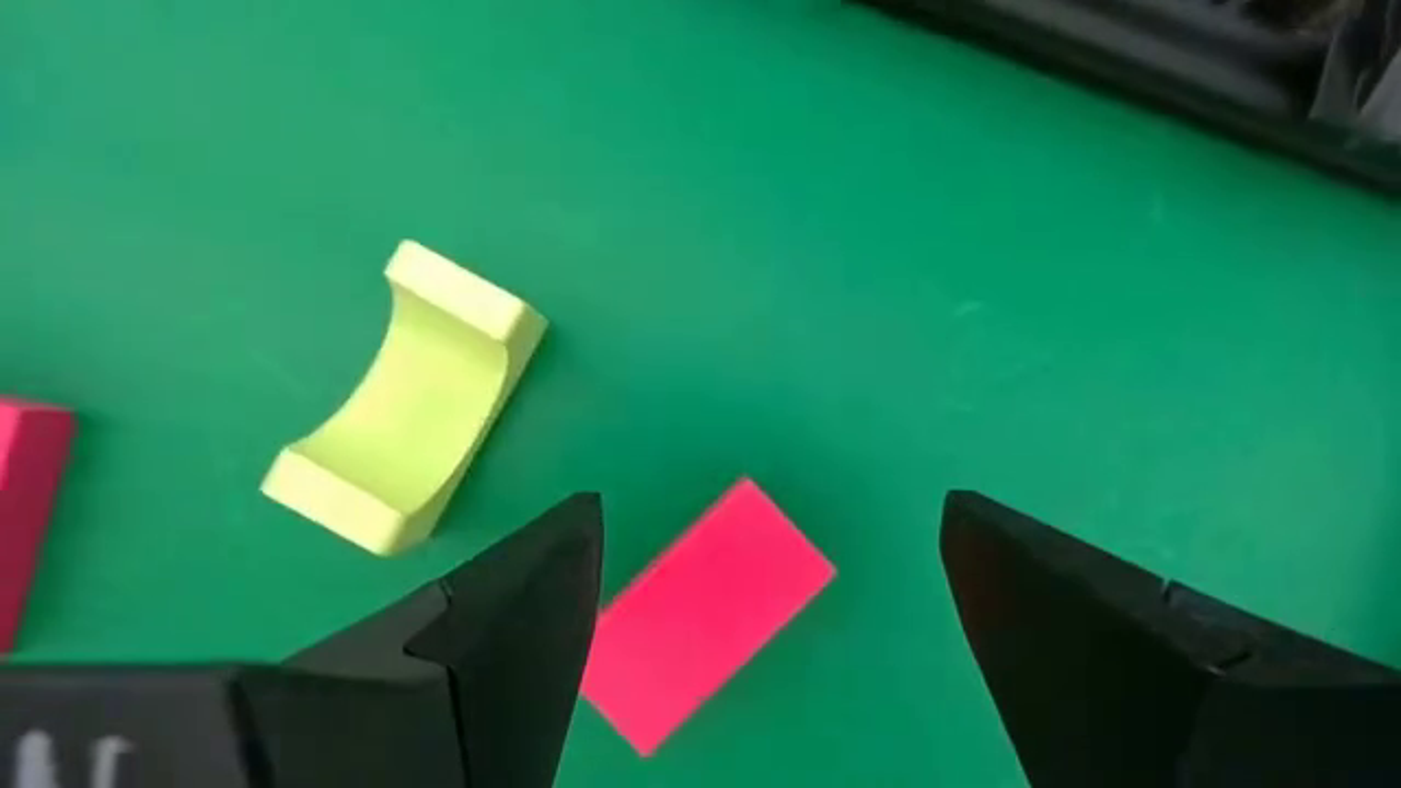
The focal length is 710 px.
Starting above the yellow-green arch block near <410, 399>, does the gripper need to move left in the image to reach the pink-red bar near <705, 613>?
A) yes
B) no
B

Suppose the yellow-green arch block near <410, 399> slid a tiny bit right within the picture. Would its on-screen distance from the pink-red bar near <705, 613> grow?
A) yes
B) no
B

